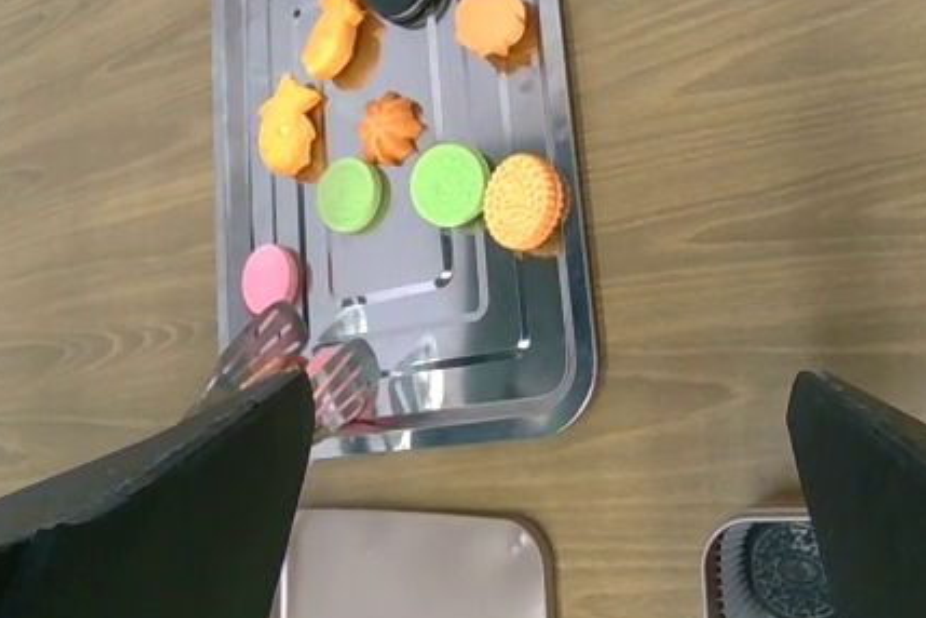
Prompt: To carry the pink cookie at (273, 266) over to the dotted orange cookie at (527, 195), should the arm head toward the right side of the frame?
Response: Yes

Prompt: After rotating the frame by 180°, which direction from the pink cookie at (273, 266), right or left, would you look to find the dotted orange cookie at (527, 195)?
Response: Left

